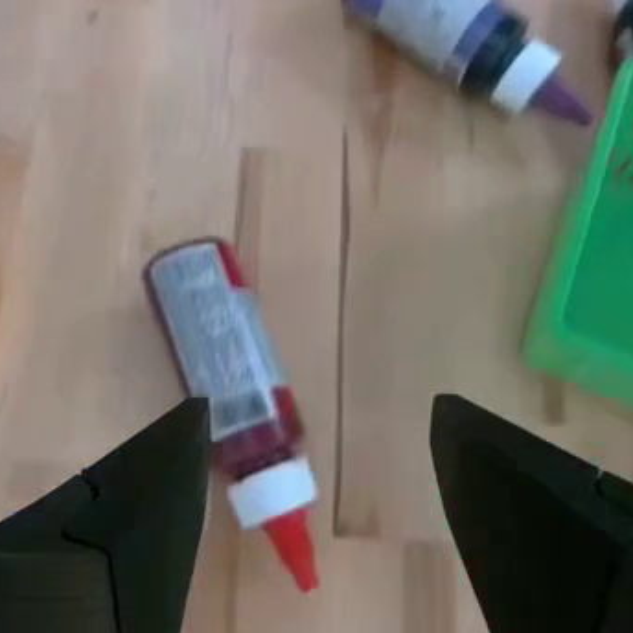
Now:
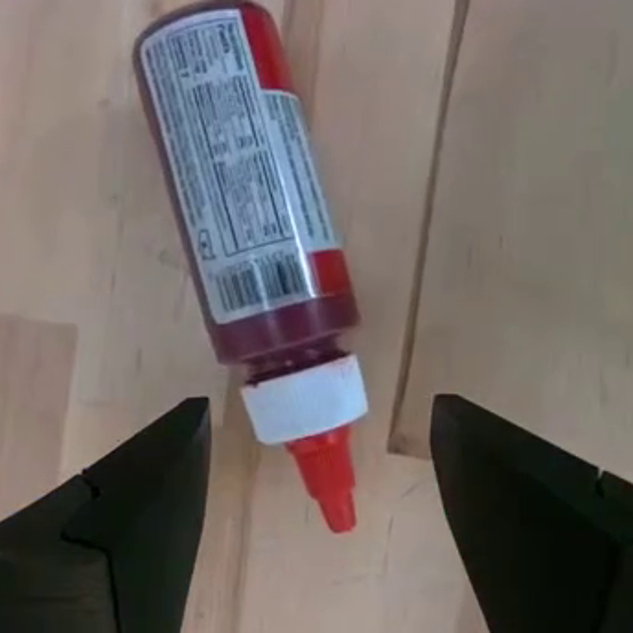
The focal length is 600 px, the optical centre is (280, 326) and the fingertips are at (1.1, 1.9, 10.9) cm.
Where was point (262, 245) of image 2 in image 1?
[240, 386]
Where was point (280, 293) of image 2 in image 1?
[253, 415]
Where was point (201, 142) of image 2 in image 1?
[195, 323]
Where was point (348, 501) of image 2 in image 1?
[312, 566]
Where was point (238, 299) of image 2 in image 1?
[226, 421]
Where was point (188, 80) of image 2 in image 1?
[185, 285]
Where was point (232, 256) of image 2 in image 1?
[221, 394]
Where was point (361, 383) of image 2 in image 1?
[310, 475]
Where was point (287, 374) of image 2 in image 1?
[260, 470]
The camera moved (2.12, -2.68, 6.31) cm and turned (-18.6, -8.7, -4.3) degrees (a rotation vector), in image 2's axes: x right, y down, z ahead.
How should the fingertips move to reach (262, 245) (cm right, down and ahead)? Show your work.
Match in image 1: (240, 386)
Lens distortion: small
Without the rotation = (240, 386) rotated by (18.6, 8.7, 4.3) degrees = (335, 189)
Shift in x = 335 - 262 = 73 px
Pixels from centre = 335 - 280 = 55 px
Depth = (focal length * move right - pixels from centre * move ahead) / shift = (600 * 2.12 - 55 * 6.31) / 73 = (1272 - 347.05) / 73 = 924.95 / 73 = 12.7 cm
Right of the camera = (x - centre x) * depth / focal length = (262 - 280) * 12.7 / 600 = -0.4 cm
Down from the camera = (y - centre y) * depth / focal length = (245 - 326) * 12.7 / 600 = -1.7 cm
From the fingertips = (right, down, depth) - fingertips = (-0.4, -1.7, 12.7) - (1.1, 1.9, 10.9) = (-1.5, -3.6, 1.8) cm
Between the fingers? no
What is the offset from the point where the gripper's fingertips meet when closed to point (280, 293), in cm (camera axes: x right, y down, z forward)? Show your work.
Match in image 1: (253, 415)
Lens distortion: small
Without the rotation = (253, 415) rotated by (18.6, 8.7, 4.3) degrees = (346, 219)
Shift in y = 219 - 293 = -74 px
Pixels from centre = 219 - 326 = -107 px
Depth = (focal length * move down - pixels from centre * move ahead) / shift = (600 * (-2.68) - (-107) * 6.31) / (-74) = (-1608 - (-675.17)) / (-74) = -932.83 / (-74) = 12.6 cm
Right of the camera = (x - centre x) * depth / focal length = (280 - 280) * 12.6 / 600 = 0.0 cm
Down from the camera = (y - centre y) * depth / focal length = (293 - 326) * 12.6 / 600 = -0.7 cm
From the fingertips = (right, down, depth) - fingertips = (0.0, -0.7, 12.6) - (1.1, 1.9, 10.9) = (-1.1, -2.6, 1.7) cm
Between the fingers? no
